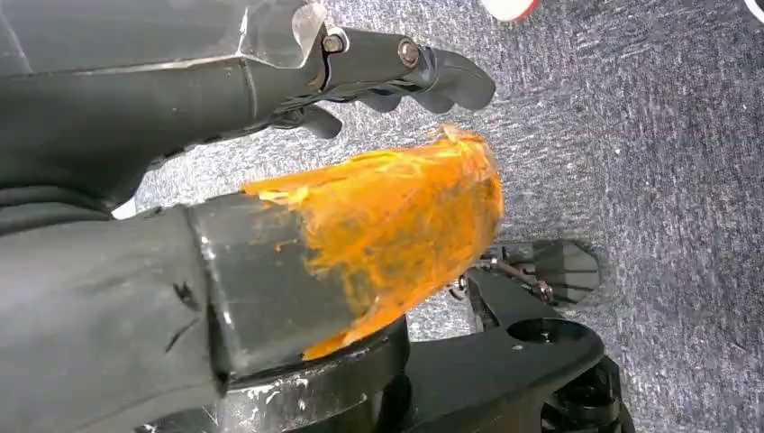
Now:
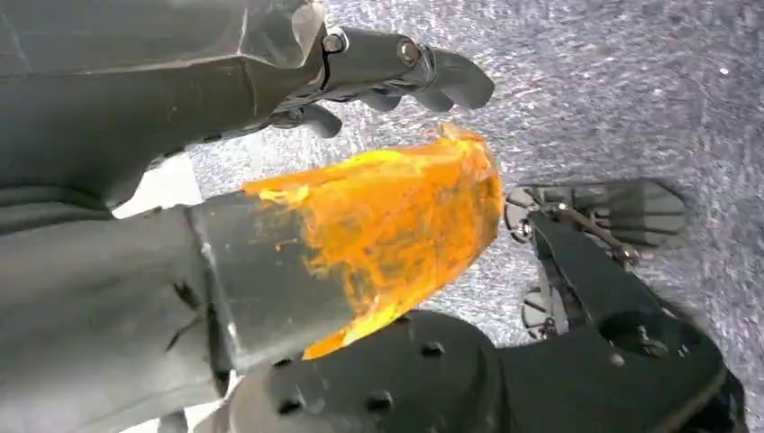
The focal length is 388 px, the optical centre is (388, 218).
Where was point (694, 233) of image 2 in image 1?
[607, 290]
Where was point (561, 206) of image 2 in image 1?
[494, 261]
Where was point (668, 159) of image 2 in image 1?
[581, 222]
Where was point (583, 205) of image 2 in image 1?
[512, 261]
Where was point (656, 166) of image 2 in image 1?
[572, 229]
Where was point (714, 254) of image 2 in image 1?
[625, 311]
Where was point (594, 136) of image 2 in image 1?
[521, 201]
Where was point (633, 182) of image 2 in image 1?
[554, 242]
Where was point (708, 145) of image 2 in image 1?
[612, 212]
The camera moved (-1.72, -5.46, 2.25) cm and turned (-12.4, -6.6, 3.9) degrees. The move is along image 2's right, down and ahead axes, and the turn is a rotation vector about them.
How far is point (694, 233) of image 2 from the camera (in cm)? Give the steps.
Same point in image 1: (607, 290)
Lens distortion: small
Without the rotation = (607, 290) rotated by (12.4, 6.6, -3.9) degrees = (669, 190)
Disparity in y = 190 - 233 = -43 px
Pixels from centre = 190 - 218 = -28 px
Depth = (focal length × move down - pixels from centre × move ahead) / disparity = (388 × (-5.46) - (-28) × 2.25) / (-43) = (-2118.48 - (-63)) / (-43) = -2055.48 / (-43) = 47.8 cm
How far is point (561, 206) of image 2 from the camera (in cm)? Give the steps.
Same point in image 1: (494, 261)
Lens distortion: small
Without the rotation = (494, 261) rotated by (12.4, 6.6, -3.9) degrees = (544, 167)
Disparity in y = 167 - 206 = -39 px
Pixels from centre = 167 - 218 = -51 px
Depth = (focal length × move down - pixels from centre × move ahead) / disparity = (388 × (-5.46) - (-51) × 2.25) / (-39) = (-2118.48 - (-114.75)) / (-39) = -2003.73 / (-39) = 51.4 cm
